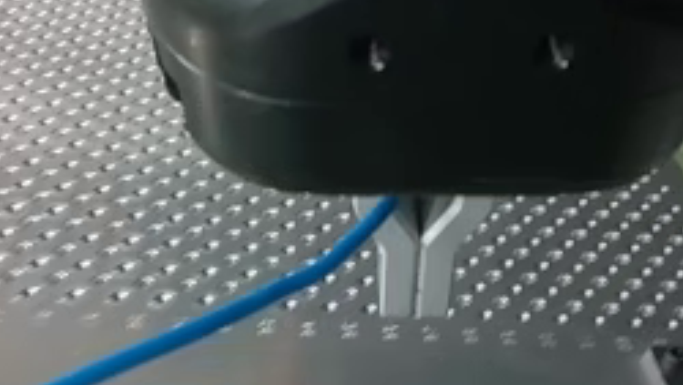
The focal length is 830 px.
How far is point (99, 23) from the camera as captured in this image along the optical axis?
0.60 metres

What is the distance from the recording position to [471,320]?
408 millimetres

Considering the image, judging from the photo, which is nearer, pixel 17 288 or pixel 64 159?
pixel 17 288

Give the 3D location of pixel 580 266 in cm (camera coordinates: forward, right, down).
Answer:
(45.5, 13.2, 4.1)

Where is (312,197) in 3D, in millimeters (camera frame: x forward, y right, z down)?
(470, -16, 3)

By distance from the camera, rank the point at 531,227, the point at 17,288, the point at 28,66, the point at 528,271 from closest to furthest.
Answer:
the point at 17,288 < the point at 528,271 < the point at 531,227 < the point at 28,66

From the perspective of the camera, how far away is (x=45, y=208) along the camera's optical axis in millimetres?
432

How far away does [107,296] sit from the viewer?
1.274ft

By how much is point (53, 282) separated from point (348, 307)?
0.460 feet

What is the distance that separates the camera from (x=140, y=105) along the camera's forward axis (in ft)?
1.71

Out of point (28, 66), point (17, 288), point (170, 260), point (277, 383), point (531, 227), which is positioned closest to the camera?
point (277, 383)

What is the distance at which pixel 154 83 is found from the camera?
54.5 centimetres

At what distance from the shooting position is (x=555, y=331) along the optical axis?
1.346 feet

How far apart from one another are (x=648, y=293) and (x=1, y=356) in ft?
1.06

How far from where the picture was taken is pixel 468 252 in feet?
1.48

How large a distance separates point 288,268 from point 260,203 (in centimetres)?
5.5

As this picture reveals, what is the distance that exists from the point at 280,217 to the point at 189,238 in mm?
52

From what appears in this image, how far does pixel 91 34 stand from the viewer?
0.58m

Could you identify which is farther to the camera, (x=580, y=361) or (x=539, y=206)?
(x=539, y=206)

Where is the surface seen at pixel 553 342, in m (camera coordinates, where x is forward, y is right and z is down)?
(0.404, 0.105, 0.074)

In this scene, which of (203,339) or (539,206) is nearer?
(203,339)

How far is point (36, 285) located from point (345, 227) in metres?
0.16

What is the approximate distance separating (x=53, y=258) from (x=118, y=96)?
0.499 feet
